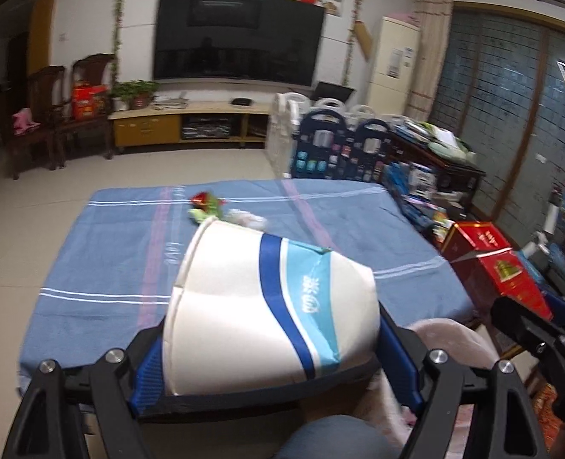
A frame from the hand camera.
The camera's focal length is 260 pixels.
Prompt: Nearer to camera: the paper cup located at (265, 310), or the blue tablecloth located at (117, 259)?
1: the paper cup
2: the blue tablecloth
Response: 1

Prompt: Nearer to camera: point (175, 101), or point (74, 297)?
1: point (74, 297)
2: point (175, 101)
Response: 1

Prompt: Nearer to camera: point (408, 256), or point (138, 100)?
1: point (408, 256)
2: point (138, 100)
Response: 1

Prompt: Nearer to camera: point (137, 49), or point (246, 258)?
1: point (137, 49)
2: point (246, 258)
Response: 2

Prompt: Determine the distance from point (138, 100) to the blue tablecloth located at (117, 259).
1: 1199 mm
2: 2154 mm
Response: 2

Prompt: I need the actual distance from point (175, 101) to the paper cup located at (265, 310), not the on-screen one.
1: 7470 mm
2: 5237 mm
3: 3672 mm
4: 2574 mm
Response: 4

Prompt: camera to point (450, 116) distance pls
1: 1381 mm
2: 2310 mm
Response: 2

